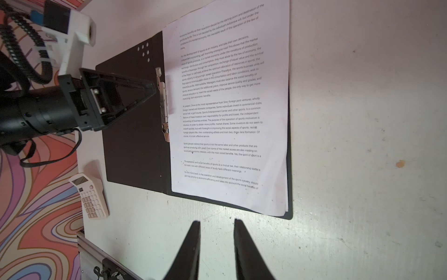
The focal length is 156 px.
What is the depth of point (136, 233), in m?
0.408
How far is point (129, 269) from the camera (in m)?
0.439
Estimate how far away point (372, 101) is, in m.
0.168
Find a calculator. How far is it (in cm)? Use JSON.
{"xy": [91, 196], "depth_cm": 47.0}
